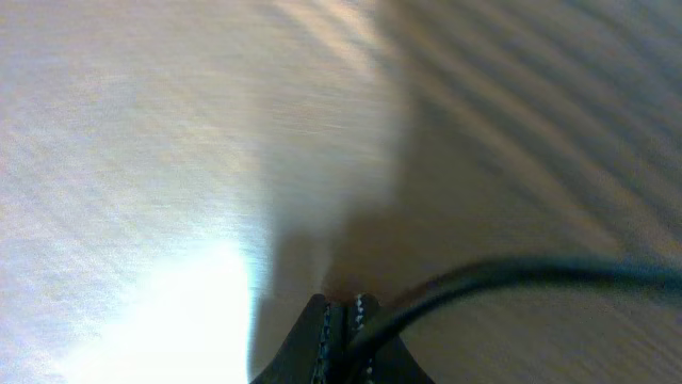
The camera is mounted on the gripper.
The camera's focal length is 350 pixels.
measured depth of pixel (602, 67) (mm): 102
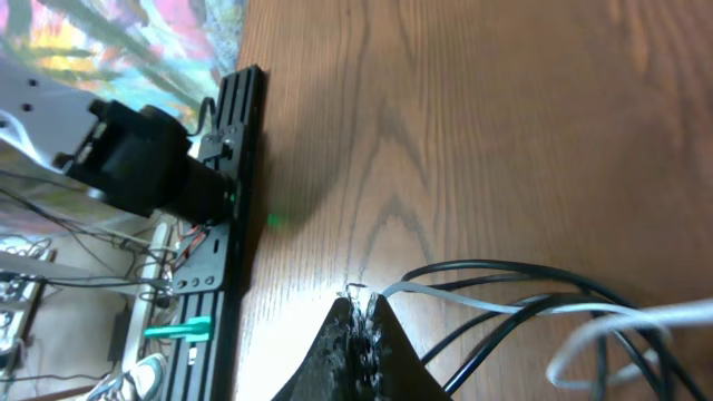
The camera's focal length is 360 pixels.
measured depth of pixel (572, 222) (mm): 268
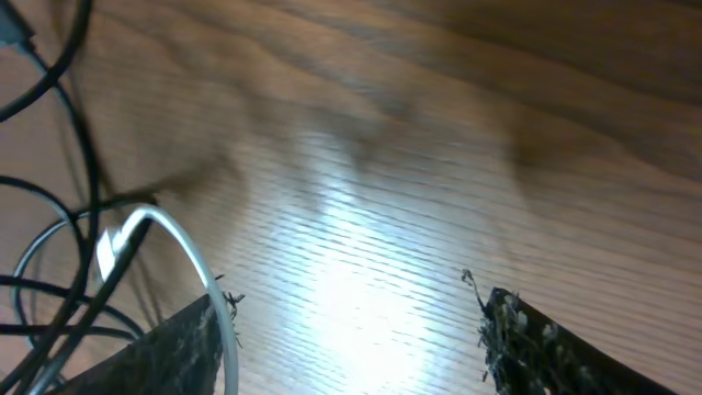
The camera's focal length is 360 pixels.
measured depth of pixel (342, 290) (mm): 159
